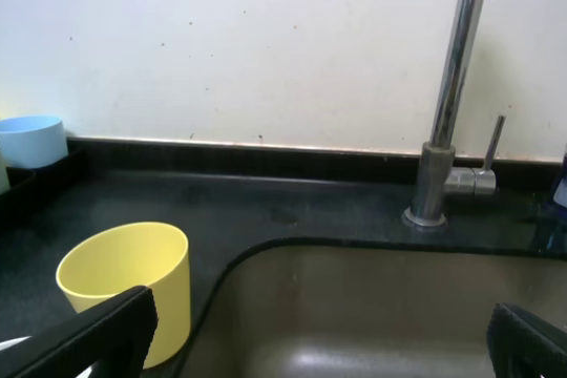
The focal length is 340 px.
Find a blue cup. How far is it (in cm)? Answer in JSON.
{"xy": [30, 135], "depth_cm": 40.7}
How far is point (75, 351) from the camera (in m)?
0.067
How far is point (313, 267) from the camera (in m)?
0.357
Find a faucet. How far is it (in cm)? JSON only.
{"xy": [441, 179], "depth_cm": 37.2}
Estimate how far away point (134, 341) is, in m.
0.087
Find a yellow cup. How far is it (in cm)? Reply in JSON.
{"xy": [135, 255], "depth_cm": 25.3}
